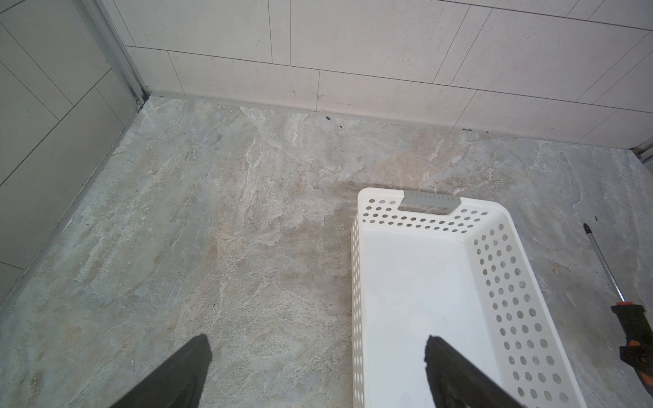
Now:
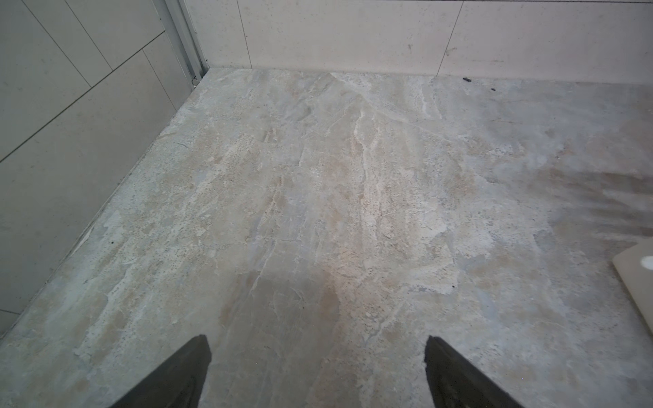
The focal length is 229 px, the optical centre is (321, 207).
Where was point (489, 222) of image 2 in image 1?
[305, 211]
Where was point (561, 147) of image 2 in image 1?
[361, 168]
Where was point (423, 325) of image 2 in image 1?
[256, 259]
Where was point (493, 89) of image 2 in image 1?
[340, 126]
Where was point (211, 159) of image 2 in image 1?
[150, 172]
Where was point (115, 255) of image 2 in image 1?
[90, 231]
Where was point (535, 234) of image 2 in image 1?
[325, 216]
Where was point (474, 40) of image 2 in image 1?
[332, 92]
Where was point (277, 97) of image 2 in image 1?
[199, 125]
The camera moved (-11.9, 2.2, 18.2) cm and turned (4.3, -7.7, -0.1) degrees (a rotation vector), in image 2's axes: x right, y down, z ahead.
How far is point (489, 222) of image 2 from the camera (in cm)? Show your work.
Same point in image 1: (305, 211)
Lens distortion: small
Corrected for the turn = (305, 211) rotated by (-4.3, 7.7, 0.1) degrees = (336, 228)
Shift in x = 336 - 489 = -153 px
Pixels from centre = 336 - 321 = 15 px
Depth = (focal length × move right - pixels from centre × move ahead) / shift = (229 × (-11.9) - 15 × 18.2) / (-153) = (-2725.1 - 273) / (-153) = -2998.1 / (-153) = 19.6 cm
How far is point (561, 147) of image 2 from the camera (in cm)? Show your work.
Same point in image 1: (361, 168)
Lens distortion: small
Corrected for the turn = (361, 168) rotated by (-4.3, 7.7, 0.1) degrees = (393, 185)
Shift in x = 393 - 561 = -168 px
Pixels from centre = 393 - 321 = 72 px
Depth = (focal length × move right - pixels from centre × move ahead) / shift = (229 × (-11.9) - 72 × 18.2) / (-168) = (-2725.1 - 1310.4) / (-168) = -4035.5 / (-168) = 24.0 cm
